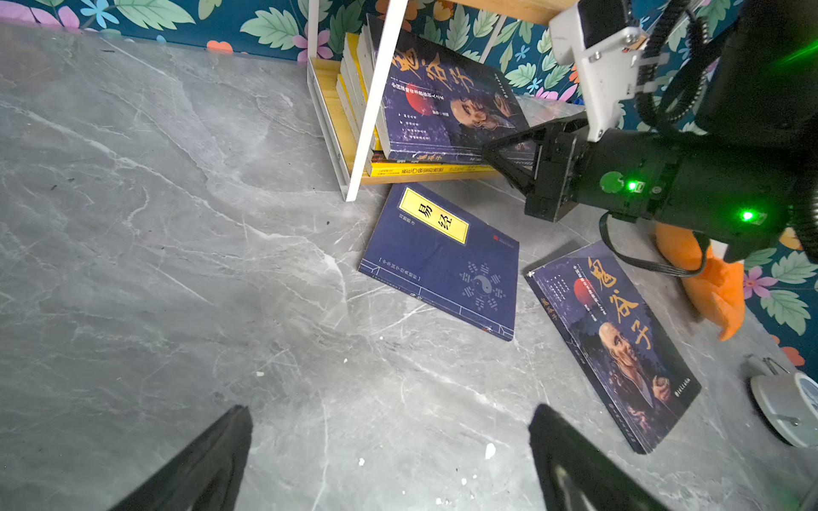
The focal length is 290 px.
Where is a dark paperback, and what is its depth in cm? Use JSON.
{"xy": [637, 371], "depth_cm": 34.4}
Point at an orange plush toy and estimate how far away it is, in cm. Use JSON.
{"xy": [714, 290], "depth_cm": 42.1}
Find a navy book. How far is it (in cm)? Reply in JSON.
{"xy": [436, 252], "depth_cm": 33.6}
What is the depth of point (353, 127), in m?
0.34
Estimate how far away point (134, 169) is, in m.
0.28
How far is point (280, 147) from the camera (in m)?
0.35
